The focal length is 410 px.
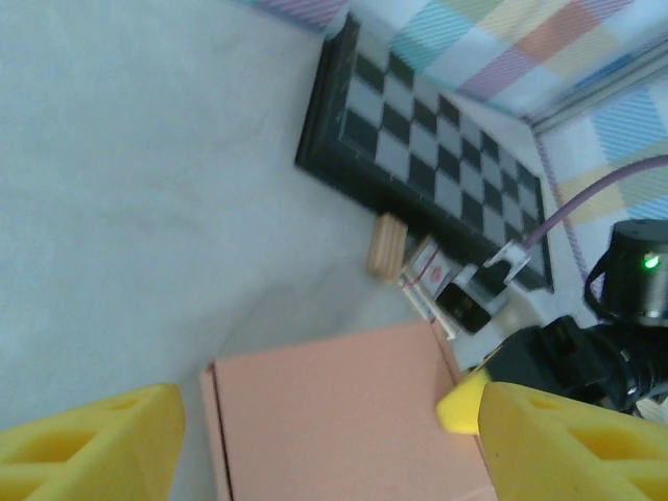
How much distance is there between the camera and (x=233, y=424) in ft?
0.68

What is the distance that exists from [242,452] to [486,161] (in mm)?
431

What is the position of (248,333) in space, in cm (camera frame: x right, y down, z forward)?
(-5.5, 5.7, 28.4)

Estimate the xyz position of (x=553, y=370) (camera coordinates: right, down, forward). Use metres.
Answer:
(0.135, 0.071, 0.244)

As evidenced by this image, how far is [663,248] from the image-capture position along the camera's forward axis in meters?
0.25

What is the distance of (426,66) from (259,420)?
1.709ft

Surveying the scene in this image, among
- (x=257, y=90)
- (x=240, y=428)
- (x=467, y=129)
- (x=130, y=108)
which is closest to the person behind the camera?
(x=240, y=428)

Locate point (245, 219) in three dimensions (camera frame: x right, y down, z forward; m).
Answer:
(-0.063, -0.024, 0.312)

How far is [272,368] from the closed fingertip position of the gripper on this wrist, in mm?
139

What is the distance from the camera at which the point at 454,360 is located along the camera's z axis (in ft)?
0.88

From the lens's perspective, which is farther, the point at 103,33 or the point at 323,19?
the point at 323,19

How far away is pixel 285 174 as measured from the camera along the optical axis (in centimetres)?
35.0

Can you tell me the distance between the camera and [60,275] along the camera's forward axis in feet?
0.74

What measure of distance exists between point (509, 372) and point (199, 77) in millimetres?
308

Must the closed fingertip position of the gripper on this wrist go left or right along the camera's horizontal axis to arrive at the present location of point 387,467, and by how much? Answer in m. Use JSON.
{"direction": "right", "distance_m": 0.032}

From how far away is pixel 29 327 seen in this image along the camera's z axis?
211 millimetres

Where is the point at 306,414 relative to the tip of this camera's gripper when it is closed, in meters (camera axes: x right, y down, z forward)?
(-0.012, 0.052, 0.126)

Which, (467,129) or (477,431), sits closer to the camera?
(477,431)

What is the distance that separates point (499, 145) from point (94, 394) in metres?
0.52

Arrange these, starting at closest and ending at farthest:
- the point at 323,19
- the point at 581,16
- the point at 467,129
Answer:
the point at 323,19
the point at 467,129
the point at 581,16

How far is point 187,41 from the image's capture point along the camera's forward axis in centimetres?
33.1

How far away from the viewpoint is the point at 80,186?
247mm

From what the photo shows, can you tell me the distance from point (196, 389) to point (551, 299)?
516mm

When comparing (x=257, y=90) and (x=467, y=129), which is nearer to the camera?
(x=257, y=90)

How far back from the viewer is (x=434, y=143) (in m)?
0.43

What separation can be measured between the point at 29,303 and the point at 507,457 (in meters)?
0.24

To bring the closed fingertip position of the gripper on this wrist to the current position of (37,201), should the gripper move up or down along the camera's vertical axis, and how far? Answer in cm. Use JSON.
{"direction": "up", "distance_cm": 6.4}
